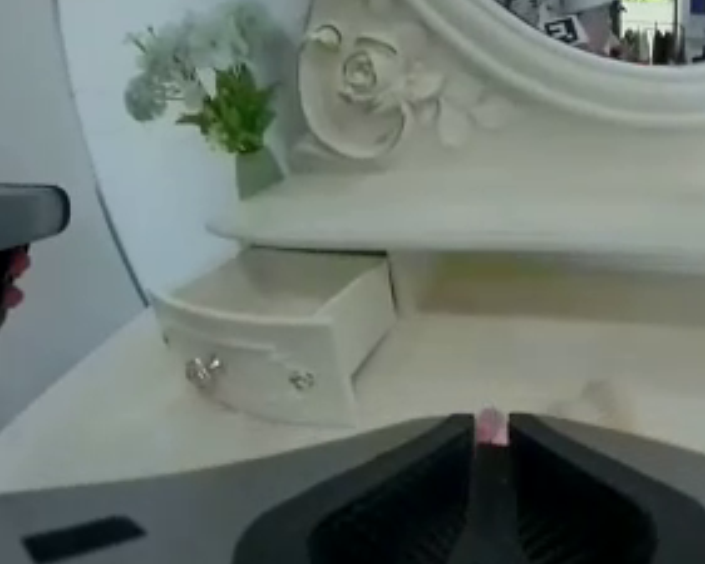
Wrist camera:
farther from lens, pixel <380, 409> or pixel <349, 101> ... Pixel <349, 101>
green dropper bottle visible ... False
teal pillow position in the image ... Can't see any teal pillow
